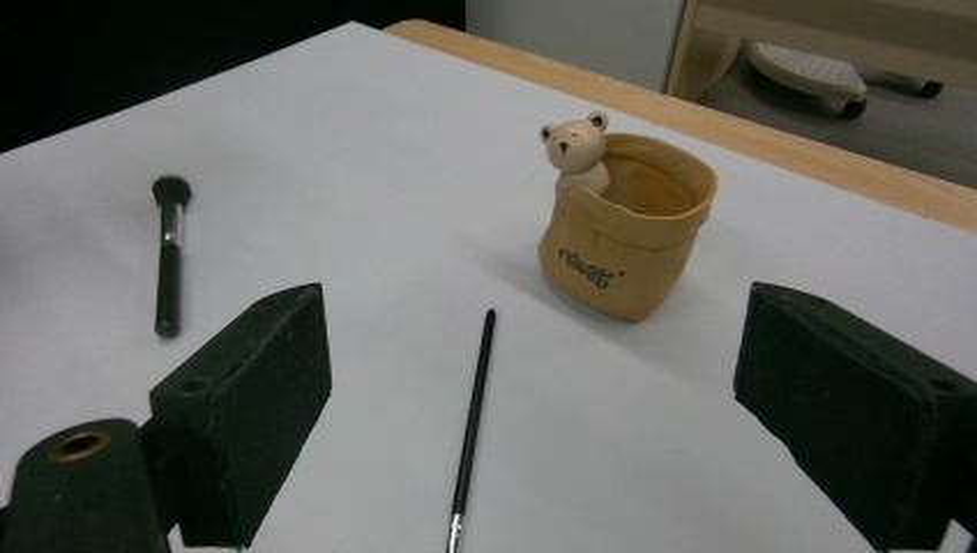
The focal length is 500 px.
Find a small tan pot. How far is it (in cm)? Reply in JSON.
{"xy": [616, 247], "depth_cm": 24.6}
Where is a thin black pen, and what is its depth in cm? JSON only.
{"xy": [466, 464], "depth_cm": 22.5}
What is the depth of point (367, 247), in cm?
33.0
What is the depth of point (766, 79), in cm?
179.1
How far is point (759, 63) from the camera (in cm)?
170.2
